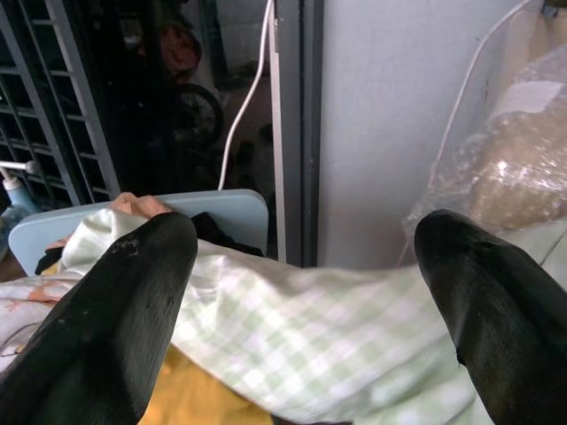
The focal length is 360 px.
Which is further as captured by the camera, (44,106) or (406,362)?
(44,106)

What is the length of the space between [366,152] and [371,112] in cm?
9.6

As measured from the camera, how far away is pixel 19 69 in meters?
1.069

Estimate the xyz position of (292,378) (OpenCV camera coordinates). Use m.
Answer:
(0.004, 0.115, 0.242)

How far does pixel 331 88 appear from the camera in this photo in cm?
80.5

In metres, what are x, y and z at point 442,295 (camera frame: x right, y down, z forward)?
(0.039, 0.021, 0.089)

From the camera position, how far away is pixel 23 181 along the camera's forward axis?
125.8 cm

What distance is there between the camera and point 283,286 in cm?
26.1

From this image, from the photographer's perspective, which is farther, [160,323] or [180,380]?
[180,380]

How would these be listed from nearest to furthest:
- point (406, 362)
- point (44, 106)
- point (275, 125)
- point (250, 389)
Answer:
point (406, 362)
point (250, 389)
point (275, 125)
point (44, 106)

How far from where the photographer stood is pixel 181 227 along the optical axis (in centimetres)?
9.5

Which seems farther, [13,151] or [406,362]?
[13,151]

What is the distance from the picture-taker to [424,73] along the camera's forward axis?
715 millimetres

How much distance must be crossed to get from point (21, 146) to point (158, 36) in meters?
0.721

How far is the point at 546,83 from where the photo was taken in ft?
0.795

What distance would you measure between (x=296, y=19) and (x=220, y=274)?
0.613m

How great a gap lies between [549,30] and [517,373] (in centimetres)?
53.0

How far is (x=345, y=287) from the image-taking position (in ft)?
0.820

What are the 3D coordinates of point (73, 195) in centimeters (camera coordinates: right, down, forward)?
(-76.6, -5.0, 128.2)

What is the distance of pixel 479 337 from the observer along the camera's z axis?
0.242 feet

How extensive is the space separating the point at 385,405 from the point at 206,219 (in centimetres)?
36.5

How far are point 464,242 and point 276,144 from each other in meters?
0.874

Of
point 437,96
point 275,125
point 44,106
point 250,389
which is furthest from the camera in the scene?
point 44,106
